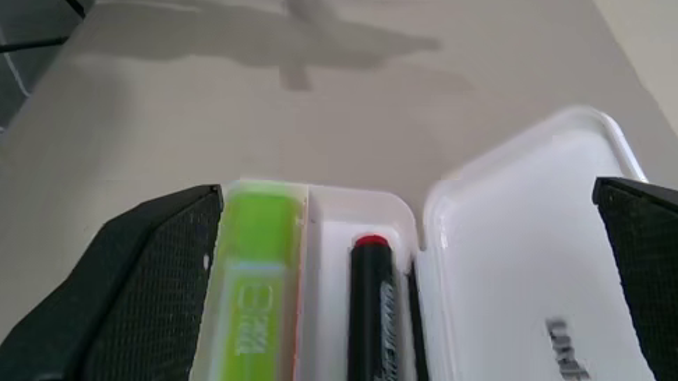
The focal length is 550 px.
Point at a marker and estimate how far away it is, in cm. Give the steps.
Location: (371, 359)
Edge pixels: (348, 364), (398, 364)
Apparent size = 398 - 348 = 50 px
True size ≈ 1.8 cm
Distance from the camera = focal length × true size / apparent size = 550 × 1.8 / 50 = 19.8 cm
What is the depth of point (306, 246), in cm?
22.9
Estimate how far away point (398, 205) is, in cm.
25.8
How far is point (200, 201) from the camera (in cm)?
9.2
